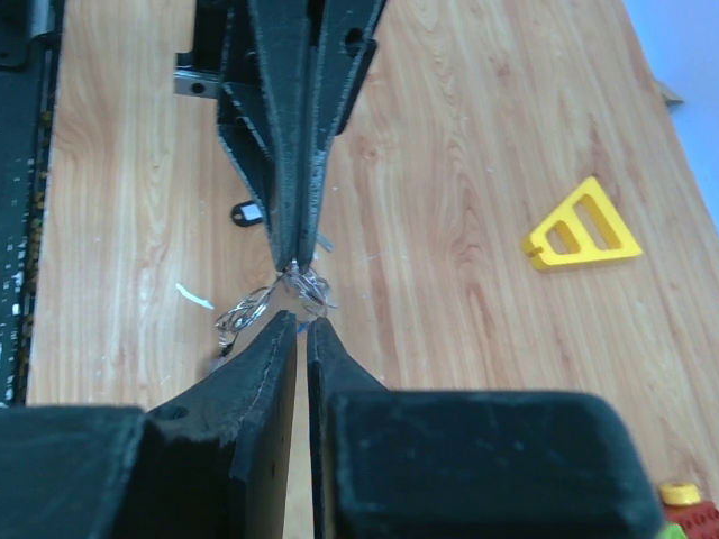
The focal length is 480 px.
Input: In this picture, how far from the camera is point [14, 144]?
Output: 35.7 cm
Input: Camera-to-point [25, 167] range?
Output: 35.4 cm
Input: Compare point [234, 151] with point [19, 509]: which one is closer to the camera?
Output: point [19, 509]
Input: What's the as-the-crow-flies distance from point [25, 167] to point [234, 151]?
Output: 26.2 cm
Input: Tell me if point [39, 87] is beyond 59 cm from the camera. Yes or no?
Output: no
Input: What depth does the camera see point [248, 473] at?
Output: 6.6 cm
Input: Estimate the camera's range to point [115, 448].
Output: 3.3 cm
